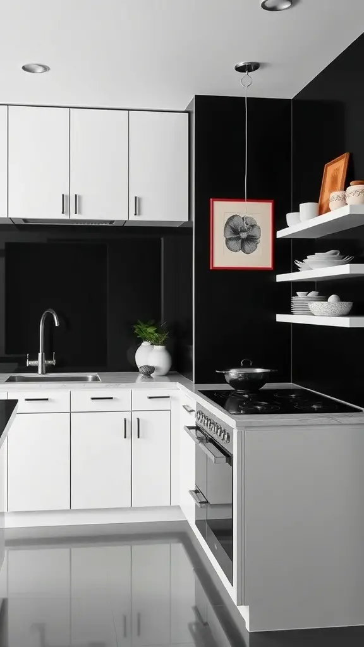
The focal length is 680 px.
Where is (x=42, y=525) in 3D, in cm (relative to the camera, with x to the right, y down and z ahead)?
(-87, 126, 425)

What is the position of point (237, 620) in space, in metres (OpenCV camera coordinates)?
(0.24, 1.30, 2.97)

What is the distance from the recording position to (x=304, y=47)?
11.0 ft

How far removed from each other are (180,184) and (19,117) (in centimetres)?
110

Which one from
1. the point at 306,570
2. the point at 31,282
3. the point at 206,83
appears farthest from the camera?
the point at 31,282

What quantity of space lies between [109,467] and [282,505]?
1.63 meters

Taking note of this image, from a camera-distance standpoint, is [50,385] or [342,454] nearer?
[342,454]

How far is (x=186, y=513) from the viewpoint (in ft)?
13.7

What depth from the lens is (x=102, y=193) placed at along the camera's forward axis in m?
4.39

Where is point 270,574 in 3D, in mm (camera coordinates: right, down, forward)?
(370, 1050, 2850)

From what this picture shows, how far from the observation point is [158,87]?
399cm

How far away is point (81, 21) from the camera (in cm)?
307

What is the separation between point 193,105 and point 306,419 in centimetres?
226

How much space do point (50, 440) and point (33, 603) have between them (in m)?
1.20

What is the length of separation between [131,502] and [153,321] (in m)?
1.30

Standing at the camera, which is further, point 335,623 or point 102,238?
point 102,238

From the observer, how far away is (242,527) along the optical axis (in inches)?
112

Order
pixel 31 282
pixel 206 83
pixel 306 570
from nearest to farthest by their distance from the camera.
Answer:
pixel 306 570 → pixel 206 83 → pixel 31 282

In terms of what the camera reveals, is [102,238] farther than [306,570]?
Yes

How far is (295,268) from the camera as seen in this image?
4281 mm

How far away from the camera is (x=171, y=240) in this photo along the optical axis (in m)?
4.88

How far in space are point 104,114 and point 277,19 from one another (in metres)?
1.63

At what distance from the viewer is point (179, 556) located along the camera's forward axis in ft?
12.2
